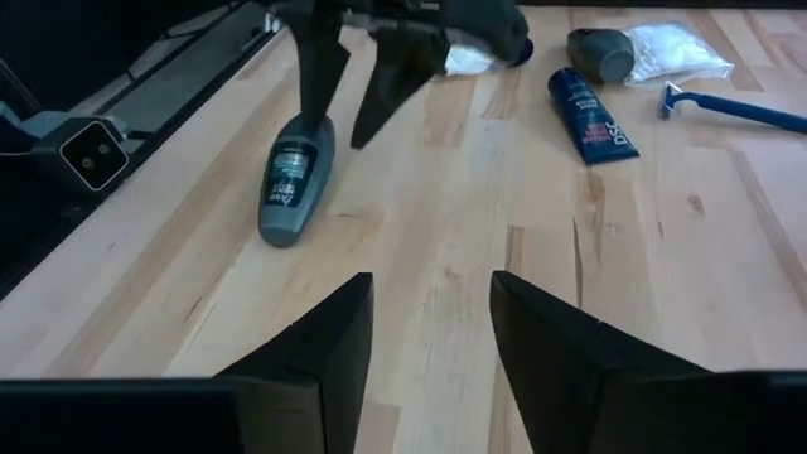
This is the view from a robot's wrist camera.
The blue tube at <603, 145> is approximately 4cm in width.
